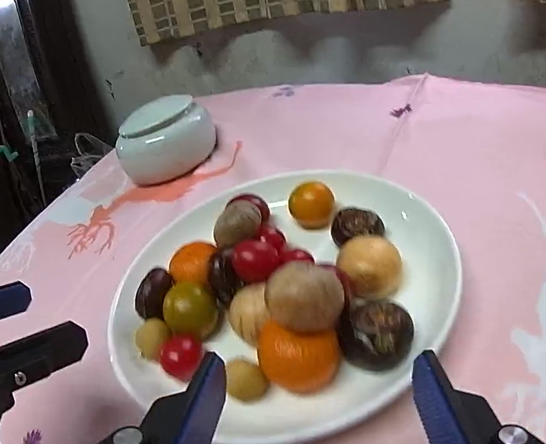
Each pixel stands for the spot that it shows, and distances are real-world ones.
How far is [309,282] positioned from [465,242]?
159 mm

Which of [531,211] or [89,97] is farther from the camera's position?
[89,97]

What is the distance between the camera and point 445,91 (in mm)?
496

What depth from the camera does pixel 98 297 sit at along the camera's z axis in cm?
35.2

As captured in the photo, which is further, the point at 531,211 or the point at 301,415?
the point at 531,211

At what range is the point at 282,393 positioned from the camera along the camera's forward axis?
0.725 ft

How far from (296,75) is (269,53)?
10.4 centimetres

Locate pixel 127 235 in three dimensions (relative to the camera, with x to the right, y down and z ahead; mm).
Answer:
(-162, 13, 421)

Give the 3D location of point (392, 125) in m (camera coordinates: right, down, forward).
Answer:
(0.138, -0.116, 0.446)

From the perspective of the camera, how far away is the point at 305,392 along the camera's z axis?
0.714ft

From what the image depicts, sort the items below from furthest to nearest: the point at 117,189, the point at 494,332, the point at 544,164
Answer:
the point at 117,189, the point at 544,164, the point at 494,332

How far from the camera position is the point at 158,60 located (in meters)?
1.269

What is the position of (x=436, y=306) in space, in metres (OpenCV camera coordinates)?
(0.099, 0.051, 0.223)

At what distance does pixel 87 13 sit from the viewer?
1.250 metres

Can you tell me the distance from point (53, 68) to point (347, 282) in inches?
56.80

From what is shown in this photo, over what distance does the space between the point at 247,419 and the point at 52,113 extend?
149.3cm

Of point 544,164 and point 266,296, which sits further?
point 544,164

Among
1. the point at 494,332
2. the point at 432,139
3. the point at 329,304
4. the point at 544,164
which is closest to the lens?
the point at 329,304

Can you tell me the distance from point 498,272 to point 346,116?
0.310 m

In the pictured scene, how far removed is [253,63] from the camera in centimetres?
113.3

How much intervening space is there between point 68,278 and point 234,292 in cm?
23.5

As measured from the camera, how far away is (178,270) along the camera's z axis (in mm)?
291

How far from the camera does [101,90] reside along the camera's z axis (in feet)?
4.790
